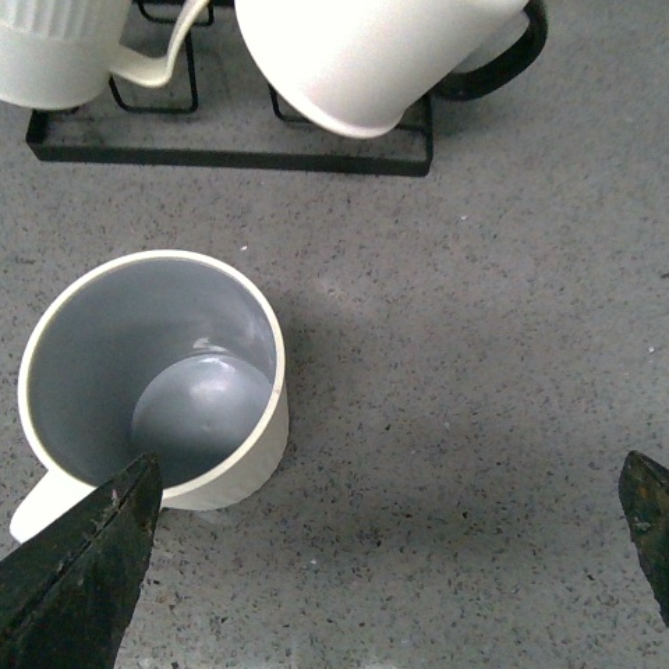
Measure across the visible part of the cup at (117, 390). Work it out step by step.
Physical size ~ 8.1 cm
Edges: (20, 407), (285, 362)
Size in pixels = sqrt((285 - 20)**2 + (407 - 362)**2) = 269 px
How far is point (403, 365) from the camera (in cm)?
27.5
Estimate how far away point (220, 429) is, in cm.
26.0
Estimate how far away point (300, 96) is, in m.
0.225
